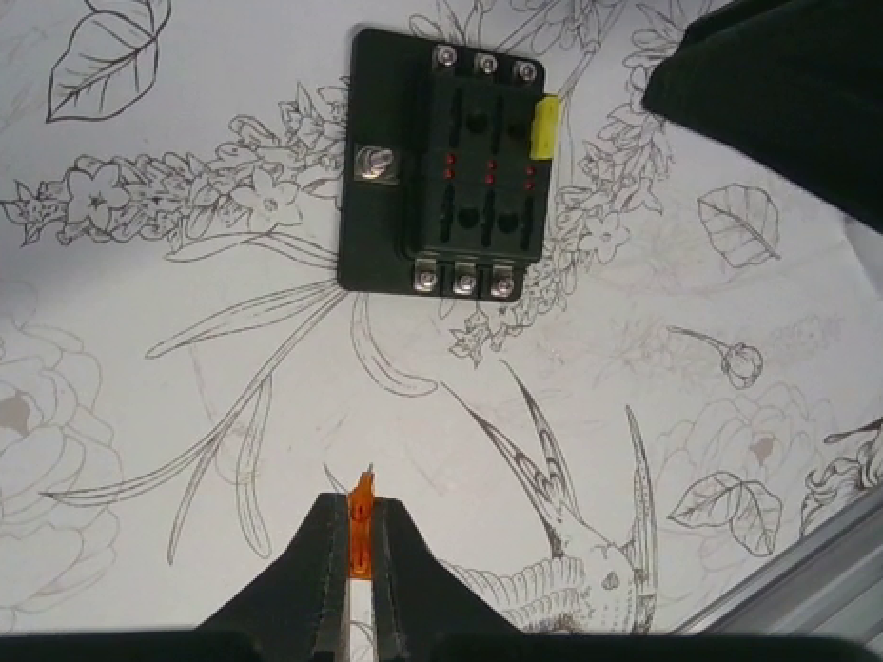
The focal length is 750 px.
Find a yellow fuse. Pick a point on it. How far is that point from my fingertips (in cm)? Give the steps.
Where the fingertips would meet: pixel (340, 510), depth ≈ 15.0 cm
Yellow fuse: pixel (547, 118), depth ≈ 24.6 cm
Ahead = object depth - fingertip depth = 24.6 - 15.0 = 9.6 cm
Right of the fingertips ≈ 6.4 cm
Down from the fingertips ≈ -11.8 cm
Straight-line distance = √(ahead² + right² + down²) = √(9.6² + 6.4² + (-11.8)²) = 16.5 cm
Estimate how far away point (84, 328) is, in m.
0.237
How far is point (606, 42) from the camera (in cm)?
27.5
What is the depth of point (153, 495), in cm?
25.4
